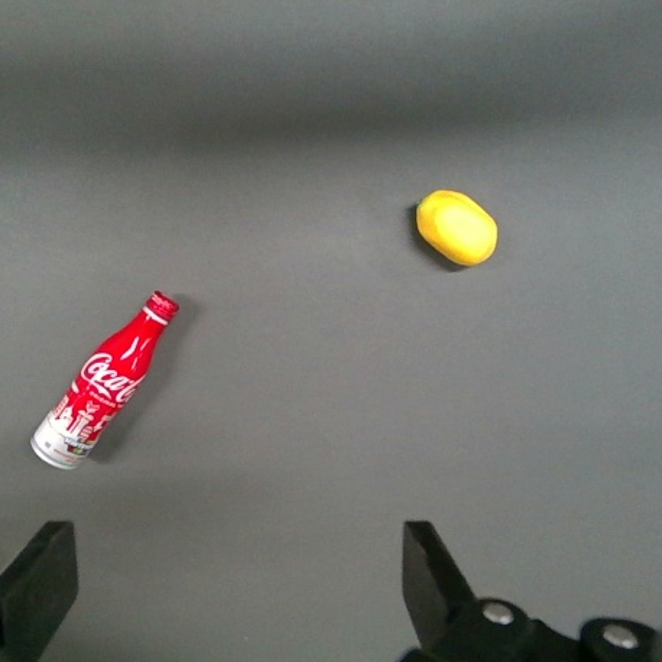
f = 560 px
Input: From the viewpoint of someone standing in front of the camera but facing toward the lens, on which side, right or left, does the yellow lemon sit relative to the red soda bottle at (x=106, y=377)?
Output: left
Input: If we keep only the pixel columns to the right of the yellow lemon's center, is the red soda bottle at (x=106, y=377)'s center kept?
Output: no
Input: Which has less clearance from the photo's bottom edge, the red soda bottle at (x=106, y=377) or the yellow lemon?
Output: the red soda bottle
